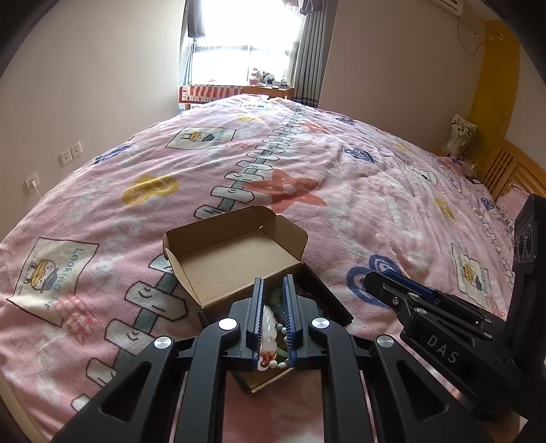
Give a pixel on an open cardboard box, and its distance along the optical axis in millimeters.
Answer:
(222, 259), 279 millimeters

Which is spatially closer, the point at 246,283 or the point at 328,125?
the point at 246,283

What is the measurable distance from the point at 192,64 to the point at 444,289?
10.955 ft

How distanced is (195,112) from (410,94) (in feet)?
5.931

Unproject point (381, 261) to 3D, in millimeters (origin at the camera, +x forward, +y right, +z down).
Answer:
(340, 196, 48)

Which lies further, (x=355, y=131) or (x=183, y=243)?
(x=355, y=131)

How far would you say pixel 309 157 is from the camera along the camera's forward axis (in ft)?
1.916

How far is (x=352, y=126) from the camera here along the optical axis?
1046 millimetres

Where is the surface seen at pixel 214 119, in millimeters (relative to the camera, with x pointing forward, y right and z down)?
(714, -226, -451)

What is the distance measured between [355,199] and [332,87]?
166.3 cm

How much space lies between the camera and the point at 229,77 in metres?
2.120

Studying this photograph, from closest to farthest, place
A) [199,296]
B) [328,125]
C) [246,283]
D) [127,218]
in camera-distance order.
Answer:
[199,296] < [246,283] < [127,218] < [328,125]

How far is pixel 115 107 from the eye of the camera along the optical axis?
3.271ft

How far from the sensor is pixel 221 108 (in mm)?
851

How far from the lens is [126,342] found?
0.587ft

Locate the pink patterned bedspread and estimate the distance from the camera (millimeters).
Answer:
[341, 191], 481 millimeters

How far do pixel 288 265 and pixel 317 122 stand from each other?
90.6cm

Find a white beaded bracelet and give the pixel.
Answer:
[267, 326]

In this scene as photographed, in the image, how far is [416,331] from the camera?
7.7cm

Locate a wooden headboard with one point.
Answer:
[505,170]

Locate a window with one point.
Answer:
(245,44)

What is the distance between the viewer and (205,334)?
0.238 ft
